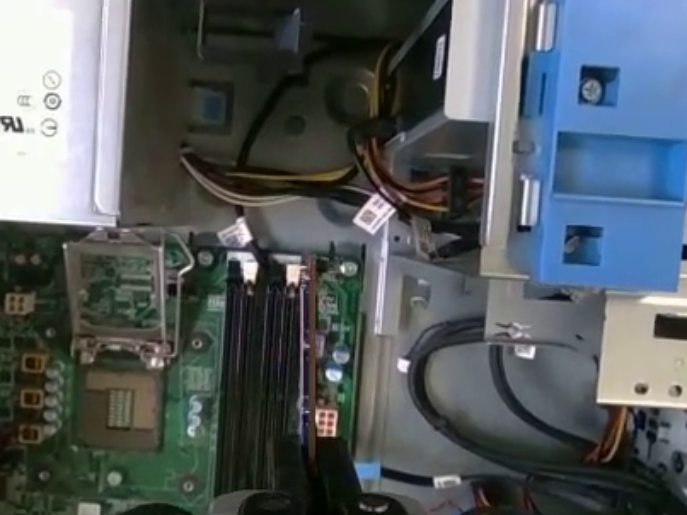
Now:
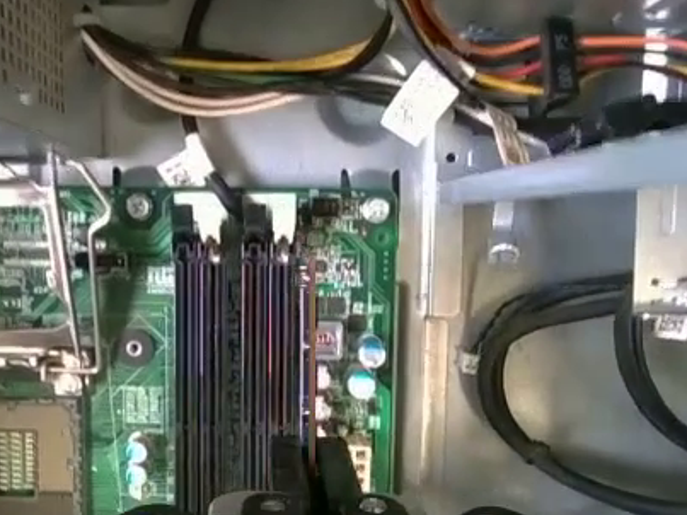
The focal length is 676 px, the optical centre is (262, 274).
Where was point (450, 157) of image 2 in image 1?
[397, 238]
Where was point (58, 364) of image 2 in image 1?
[151, 350]
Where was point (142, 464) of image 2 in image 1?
[198, 414]
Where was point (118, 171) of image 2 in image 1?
[192, 234]
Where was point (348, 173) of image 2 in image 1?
[334, 243]
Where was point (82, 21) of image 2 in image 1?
[183, 151]
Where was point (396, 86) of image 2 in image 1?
[365, 195]
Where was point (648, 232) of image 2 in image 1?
[495, 296]
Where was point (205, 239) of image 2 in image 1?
[246, 281]
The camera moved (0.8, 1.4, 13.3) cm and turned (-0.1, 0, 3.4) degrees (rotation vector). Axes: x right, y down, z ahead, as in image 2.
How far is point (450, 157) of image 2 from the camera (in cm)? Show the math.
In image 1: (397, 238)
Lens distortion: small
Corrected for the turn = (397, 238) rotated by (0.1, 0, -3.4) degrees = (395, 229)
Disparity in y = 229 - 157 = 72 px
Pixels from centre = 229 - 274 = -45 px
Depth = (focal length · move down - pixels from centre · move ahead) / disparity = (676 · 1.4 - (-45) · 13.3) / 72 = (946.4 - (-598.5)) / 72 = 1544.9 / 72 = 21.5 cm
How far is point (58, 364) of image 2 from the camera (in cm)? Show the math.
In image 1: (151, 350)
Lens distortion: small
Corrected for the turn = (151, 350) rotated by (0.1, 0, -3.4) degrees = (156, 355)
Disparity in x = 156 - 58 = 98 px
Pixels from centre = 156 - 262 = -106 px
Depth = (focal length · move right - pixels from centre · move ahead) / disparity = (676 · 0.8 - (-106) · 13.3) / 98 = (540.8 - (-1409.8)) / 98 = 1950.6 / 98 = 19.9 cm
